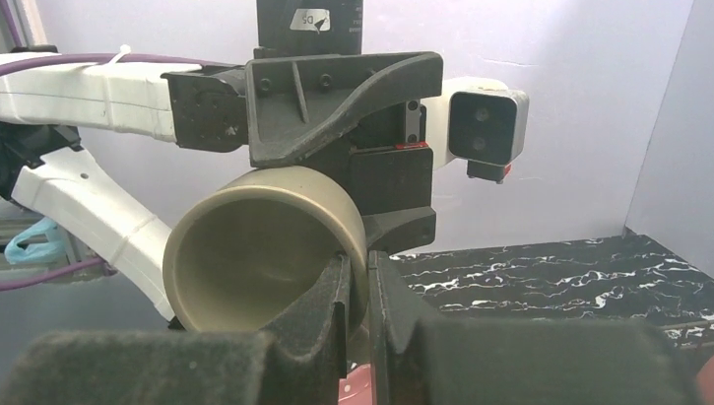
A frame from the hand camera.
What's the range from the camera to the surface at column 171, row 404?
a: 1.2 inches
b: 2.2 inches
a
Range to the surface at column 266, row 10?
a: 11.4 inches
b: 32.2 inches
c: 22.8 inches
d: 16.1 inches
a
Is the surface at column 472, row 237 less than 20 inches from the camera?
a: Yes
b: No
b
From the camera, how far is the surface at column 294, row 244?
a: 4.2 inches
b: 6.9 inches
b
